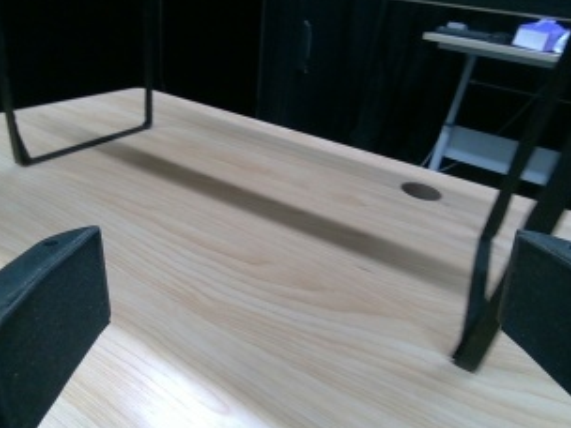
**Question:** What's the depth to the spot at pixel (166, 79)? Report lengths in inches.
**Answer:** 63.2 in

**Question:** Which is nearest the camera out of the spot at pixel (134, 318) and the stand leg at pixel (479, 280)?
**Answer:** the spot at pixel (134, 318)

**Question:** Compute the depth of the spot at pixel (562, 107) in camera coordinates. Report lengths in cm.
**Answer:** 165.3 cm

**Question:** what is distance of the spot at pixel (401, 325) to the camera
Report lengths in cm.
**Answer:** 29.5 cm

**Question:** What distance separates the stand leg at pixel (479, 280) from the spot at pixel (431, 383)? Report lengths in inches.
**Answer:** 5.3 in

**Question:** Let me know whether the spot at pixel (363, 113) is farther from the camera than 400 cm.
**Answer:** nope

